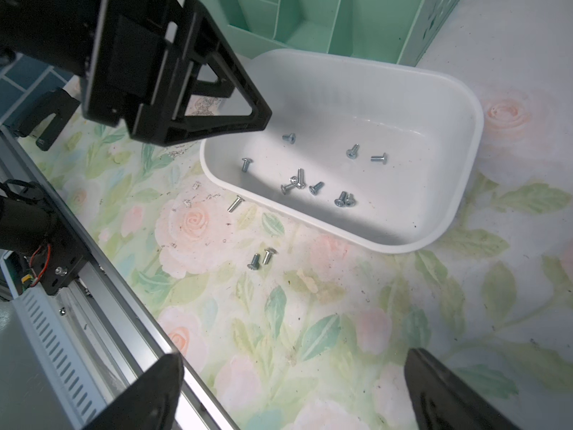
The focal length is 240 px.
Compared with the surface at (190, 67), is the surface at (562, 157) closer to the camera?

No

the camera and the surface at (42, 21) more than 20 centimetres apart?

No

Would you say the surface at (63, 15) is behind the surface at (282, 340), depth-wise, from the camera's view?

No

